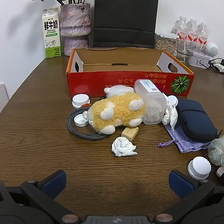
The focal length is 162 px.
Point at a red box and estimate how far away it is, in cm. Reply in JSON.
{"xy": [130, 82], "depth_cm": 37.5}
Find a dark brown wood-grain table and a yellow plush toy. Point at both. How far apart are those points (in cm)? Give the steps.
Dark brown wood-grain table: at (32, 138), depth ≈ 28.7 cm
Yellow plush toy: at (116, 111), depth ≈ 26.8 cm
Gap in the image plane ≈ 17.3 cm
Depth gap = 28.7 - 26.8 = 1.9 cm
Straight-line distance = √(gap in the image plane² + depth gap²) = √(17.3² + 1.9²) = 17.4 cm
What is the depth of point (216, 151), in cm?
23.8
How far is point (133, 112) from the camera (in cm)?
27.3
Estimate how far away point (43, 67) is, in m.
0.55
